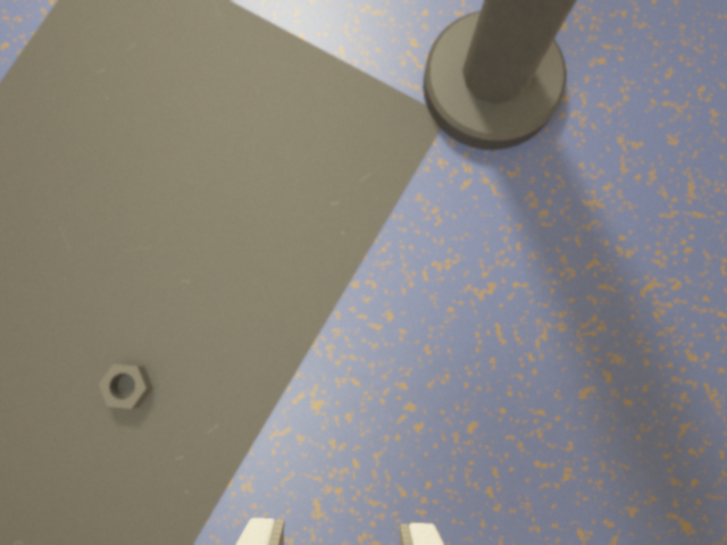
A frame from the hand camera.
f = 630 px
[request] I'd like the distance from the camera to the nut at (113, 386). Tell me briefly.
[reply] The nut at (113, 386) sits about 0.387 meters away.
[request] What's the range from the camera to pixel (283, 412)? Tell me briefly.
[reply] 0.392 meters from the camera.
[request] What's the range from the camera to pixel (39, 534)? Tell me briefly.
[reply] Roughly 0.381 meters.
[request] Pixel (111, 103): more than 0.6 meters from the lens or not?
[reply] no
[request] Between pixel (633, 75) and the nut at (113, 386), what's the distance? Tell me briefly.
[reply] Around 0.392 meters, point to point.
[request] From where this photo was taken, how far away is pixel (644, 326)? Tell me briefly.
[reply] Approximately 0.400 meters.
